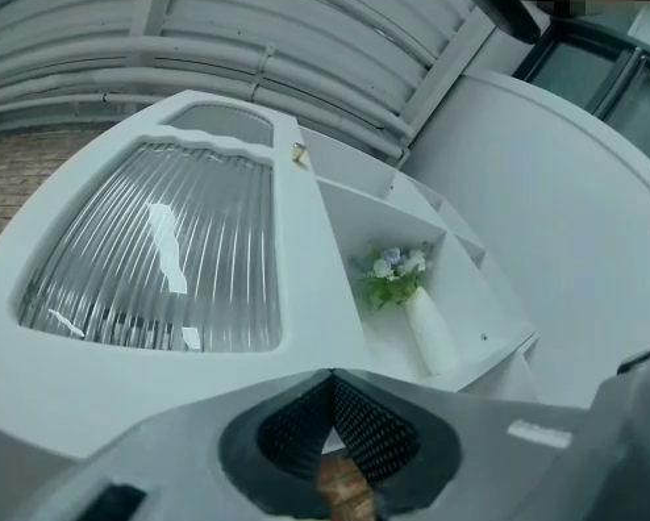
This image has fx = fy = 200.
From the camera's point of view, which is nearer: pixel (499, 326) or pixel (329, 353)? Looks like pixel (329, 353).
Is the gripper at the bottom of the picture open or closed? Mostly closed, tips together
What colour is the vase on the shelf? White
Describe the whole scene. A gripper with dark, textured fingers points towards a pale cabinet that has a ribbed, see-through door panel and open shelves. One of the shelves holds a vase with flowers and green leaves. Behind the cabinet are a pale ribbed wall with pipes running along it, a patch of brickwork to the left and a dark-framed window at the upper right.
